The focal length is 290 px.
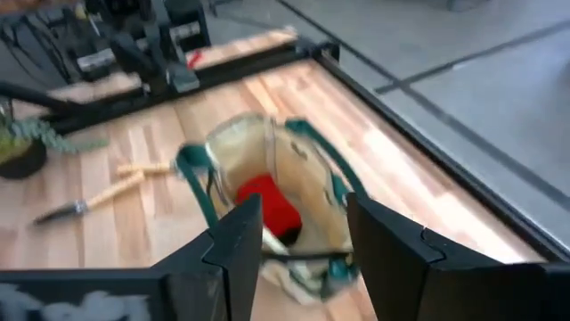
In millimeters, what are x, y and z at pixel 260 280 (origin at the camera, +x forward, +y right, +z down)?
(365, -29, 153)

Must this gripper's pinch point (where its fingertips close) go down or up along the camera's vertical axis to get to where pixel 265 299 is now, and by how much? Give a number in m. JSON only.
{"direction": "down", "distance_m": 0.151}

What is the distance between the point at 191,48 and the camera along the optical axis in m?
0.441

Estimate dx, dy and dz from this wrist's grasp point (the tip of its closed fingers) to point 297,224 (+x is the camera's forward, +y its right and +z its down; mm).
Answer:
(251, 7, 63)

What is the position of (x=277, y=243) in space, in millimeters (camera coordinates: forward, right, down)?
(270, -6, 79)

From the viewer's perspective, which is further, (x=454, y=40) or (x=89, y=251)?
(x=454, y=40)

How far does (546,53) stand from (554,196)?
1474mm

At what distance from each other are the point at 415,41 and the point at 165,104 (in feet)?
8.003

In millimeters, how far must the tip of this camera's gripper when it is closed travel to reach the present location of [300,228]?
271

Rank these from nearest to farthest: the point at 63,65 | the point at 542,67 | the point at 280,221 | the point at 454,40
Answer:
1. the point at 280,221
2. the point at 63,65
3. the point at 542,67
4. the point at 454,40

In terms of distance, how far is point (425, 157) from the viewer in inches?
19.26

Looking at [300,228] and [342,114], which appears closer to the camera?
[300,228]

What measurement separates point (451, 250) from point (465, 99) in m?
2.221

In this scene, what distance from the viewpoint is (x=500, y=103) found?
1.865m

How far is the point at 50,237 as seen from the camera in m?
0.418

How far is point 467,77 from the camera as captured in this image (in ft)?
6.809

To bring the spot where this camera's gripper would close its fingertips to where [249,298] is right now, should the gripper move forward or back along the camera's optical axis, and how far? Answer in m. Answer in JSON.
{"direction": "back", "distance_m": 0.026}

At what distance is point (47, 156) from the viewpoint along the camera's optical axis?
0.529 meters

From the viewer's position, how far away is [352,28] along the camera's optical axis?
104.22 inches

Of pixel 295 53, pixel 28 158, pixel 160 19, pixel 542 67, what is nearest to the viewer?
pixel 160 19

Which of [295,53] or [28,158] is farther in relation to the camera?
[295,53]

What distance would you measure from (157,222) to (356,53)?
2.284 m

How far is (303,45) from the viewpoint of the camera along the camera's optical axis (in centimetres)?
72.1

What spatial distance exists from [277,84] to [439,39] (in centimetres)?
238.6

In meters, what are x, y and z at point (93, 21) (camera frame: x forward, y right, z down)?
(0.371, -0.244, -0.176)

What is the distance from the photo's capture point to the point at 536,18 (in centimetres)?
260.4

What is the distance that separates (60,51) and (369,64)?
194.4 cm
